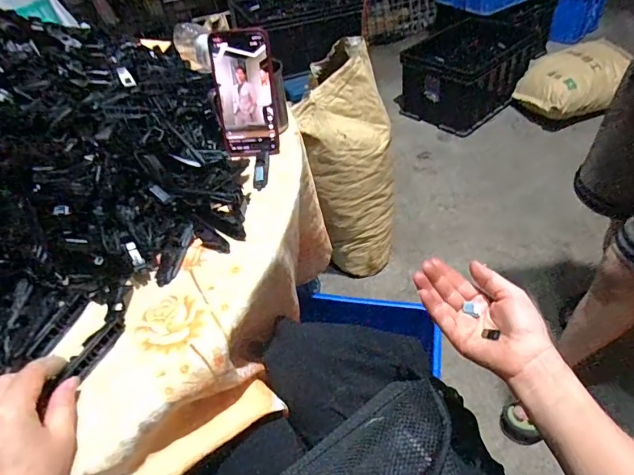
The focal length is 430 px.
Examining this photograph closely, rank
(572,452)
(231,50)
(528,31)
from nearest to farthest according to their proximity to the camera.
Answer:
1. (572,452)
2. (231,50)
3. (528,31)

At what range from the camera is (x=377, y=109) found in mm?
1198

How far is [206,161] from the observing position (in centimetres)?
56.1

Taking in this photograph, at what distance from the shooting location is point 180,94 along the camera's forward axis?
63.2 cm

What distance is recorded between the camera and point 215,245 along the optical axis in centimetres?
49.4

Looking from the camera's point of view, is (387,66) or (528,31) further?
(387,66)

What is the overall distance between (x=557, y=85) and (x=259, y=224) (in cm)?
172.4

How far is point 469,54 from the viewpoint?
6.343 ft

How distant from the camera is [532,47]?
1996 millimetres

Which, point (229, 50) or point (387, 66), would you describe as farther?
point (387, 66)

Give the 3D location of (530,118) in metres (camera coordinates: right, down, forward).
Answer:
(0.974, -0.541, 1.917)

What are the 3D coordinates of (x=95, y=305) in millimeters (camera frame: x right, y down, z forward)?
(-222, 68, 452)

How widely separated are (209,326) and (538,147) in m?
1.842

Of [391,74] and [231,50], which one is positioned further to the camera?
[391,74]

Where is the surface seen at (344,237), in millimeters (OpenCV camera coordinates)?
(89, -1, 1354)

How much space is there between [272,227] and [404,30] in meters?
2.545

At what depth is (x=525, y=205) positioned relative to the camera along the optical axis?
5.397 feet

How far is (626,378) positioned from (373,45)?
89.39 inches

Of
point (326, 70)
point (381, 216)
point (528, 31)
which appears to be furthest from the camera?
point (528, 31)

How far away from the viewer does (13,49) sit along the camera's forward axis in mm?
550

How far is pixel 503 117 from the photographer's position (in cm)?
197.6

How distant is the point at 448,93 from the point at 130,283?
1.785 m

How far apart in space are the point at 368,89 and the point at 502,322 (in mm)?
912
